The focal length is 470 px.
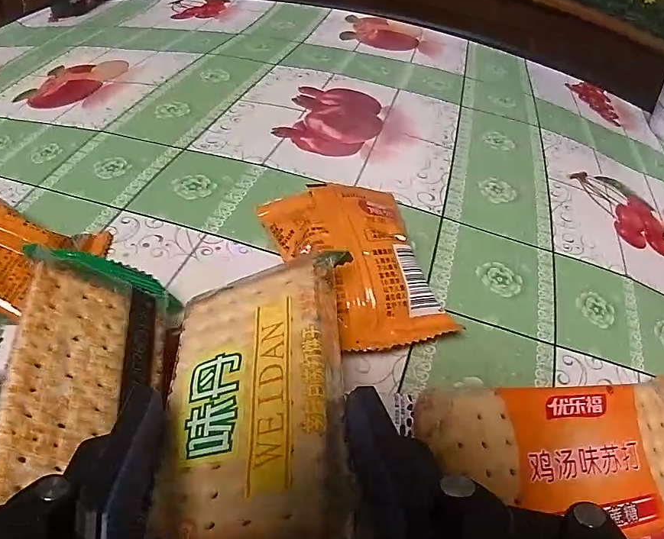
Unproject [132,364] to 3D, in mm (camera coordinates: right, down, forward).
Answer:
(-55, 27, 121)

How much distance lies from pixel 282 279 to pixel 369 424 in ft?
0.171

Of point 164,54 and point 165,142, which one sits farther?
point 164,54

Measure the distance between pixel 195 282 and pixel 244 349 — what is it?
0.215 ft

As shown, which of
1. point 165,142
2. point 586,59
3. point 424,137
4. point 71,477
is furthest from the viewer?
point 586,59

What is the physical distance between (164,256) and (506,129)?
0.784 feet

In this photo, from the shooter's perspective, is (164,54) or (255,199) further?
(164,54)

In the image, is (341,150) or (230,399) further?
(341,150)

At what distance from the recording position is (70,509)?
63mm

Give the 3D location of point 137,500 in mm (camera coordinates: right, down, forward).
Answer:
(-36, 45, 77)

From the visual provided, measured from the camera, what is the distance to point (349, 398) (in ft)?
0.354

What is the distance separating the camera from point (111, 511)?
0.067m

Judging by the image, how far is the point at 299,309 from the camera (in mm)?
123

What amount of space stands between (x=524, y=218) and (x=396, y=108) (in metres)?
0.118

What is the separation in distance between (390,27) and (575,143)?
0.218m

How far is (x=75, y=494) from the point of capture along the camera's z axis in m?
0.067

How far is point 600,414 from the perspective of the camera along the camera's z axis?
0.132m

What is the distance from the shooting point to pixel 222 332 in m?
0.129

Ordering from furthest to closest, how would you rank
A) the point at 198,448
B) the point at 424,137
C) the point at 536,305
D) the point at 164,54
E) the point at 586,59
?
the point at 586,59 > the point at 164,54 > the point at 424,137 > the point at 536,305 > the point at 198,448

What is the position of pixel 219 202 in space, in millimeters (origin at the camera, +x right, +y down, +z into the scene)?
(-51, -31, 212)

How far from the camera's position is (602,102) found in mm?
380

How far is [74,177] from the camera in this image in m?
0.217

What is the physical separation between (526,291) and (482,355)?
0.046 meters
